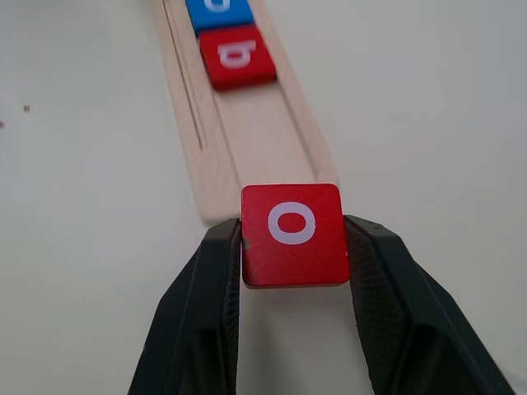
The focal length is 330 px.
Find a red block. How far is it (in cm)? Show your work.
Pixel: (293, 234)
Edges: (243, 237), (344, 233)
Span in the image = sqrt((344 - 243)**2 + (237 - 233)**2) = 101 px
True span ~ 3.0 cm
Depth = focal length * true span / span in the image = 330 * 3.0 / 101 = 9.8 cm
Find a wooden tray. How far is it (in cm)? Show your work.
Pixel: (249, 136)
Edges: (175, 112), (297, 83)
Span in the image = sqrt((297 - 175)**2 + (112 - 83)**2) = 125 px
True span ~ 6.4 cm
Depth = focal length * true span / span in the image = 330 * 6.4 / 125 = 16.9 cm
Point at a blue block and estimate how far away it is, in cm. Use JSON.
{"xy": [209, 14], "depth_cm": 16.7}
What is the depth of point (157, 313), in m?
0.064
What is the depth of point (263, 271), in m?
0.091
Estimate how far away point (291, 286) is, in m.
0.093
